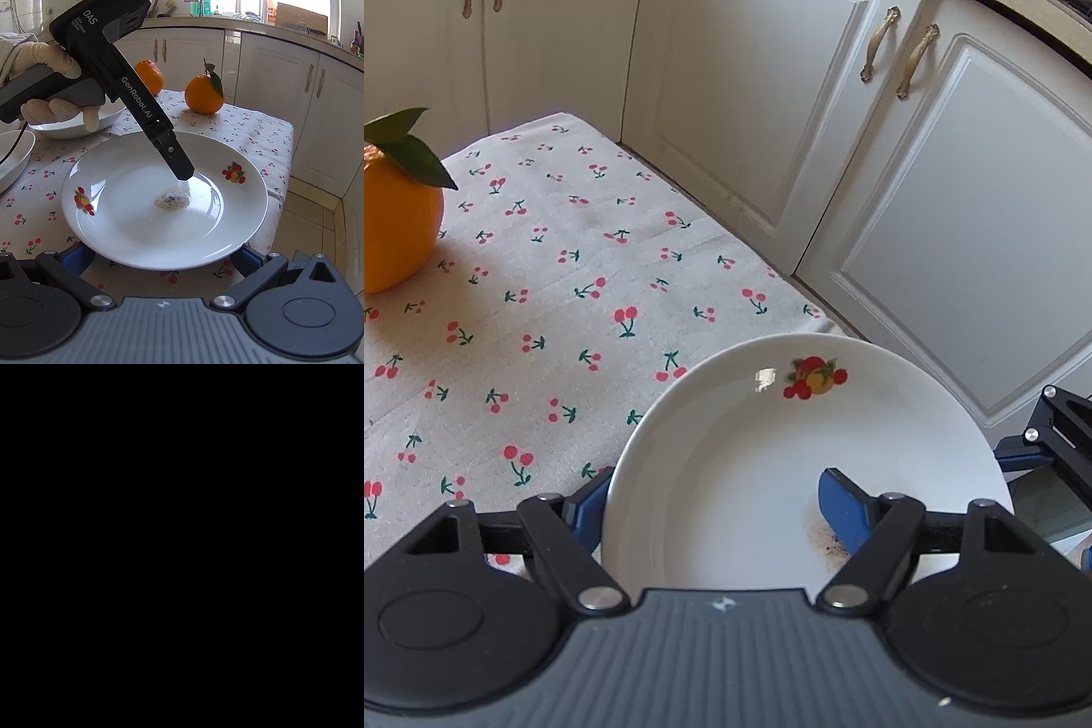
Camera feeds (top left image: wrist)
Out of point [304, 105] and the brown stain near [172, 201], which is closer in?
the brown stain near [172, 201]
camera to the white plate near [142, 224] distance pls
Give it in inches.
6.1 inches
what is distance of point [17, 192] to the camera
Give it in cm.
18.9 centimetres
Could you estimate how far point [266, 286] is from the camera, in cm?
6.8 centimetres
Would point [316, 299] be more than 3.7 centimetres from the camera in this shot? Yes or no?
yes
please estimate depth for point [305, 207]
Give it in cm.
100.8 centimetres
